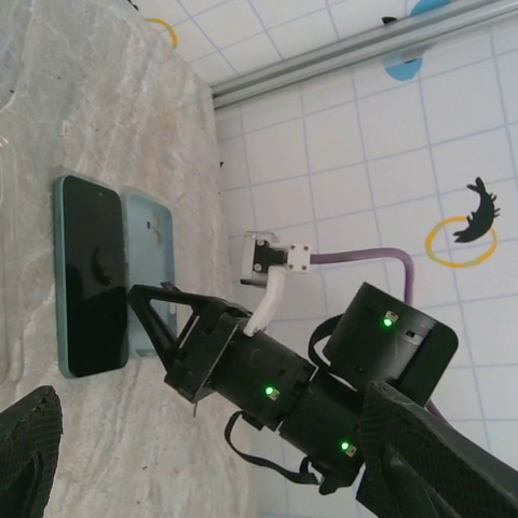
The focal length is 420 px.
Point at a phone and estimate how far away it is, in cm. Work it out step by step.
Pixel: (89, 210)
Edge pixels: (88, 181), (93, 374)
Size in pixels = sqrt((93 - 88)^2 + (374 - 181)^2) = 193 px
Real size: about 14.6 cm
Depth = focal length * real size / size in pixels = 420 * 14.6 / 193 = 31.8 cm
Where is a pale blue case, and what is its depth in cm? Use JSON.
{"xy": [148, 218], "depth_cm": 42.0}
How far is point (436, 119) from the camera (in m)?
0.562
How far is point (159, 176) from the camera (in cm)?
45.2
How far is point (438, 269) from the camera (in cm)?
54.9
